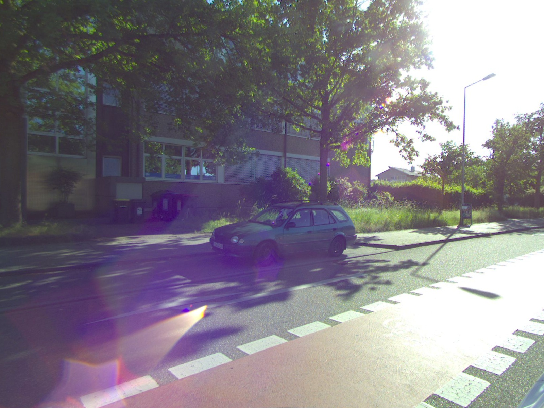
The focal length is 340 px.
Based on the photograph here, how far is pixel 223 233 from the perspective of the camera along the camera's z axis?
793 centimetres

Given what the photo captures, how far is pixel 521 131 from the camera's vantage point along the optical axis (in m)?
30.1

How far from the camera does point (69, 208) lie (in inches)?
588

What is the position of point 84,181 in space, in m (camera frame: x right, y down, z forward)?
(-9.32, -1.08, 17.27)

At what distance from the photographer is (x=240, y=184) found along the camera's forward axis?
75.5ft

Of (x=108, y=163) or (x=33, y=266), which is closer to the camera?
(x=33, y=266)

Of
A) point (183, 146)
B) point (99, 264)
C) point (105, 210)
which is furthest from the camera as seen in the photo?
point (183, 146)

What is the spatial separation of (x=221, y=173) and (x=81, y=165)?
7.98 meters

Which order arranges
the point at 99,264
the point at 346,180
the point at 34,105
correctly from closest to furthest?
the point at 99,264
the point at 34,105
the point at 346,180

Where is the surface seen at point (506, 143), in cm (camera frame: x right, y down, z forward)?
(2173, -538, 3025)

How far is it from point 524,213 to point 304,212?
29465 mm

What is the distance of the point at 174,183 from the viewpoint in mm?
20202

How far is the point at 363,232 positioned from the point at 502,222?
12433 millimetres

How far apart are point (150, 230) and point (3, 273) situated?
5.97 metres

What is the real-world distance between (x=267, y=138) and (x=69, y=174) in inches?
510

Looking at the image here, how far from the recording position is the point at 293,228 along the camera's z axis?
8217 millimetres

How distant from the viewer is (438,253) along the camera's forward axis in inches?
385

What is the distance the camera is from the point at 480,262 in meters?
8.14

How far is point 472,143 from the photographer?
23.5 meters

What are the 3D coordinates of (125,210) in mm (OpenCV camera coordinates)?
(-6210, 253, 14735)

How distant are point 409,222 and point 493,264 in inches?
363

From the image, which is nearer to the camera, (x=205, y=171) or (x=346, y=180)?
(x=205, y=171)

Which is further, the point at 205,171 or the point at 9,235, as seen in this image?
the point at 205,171
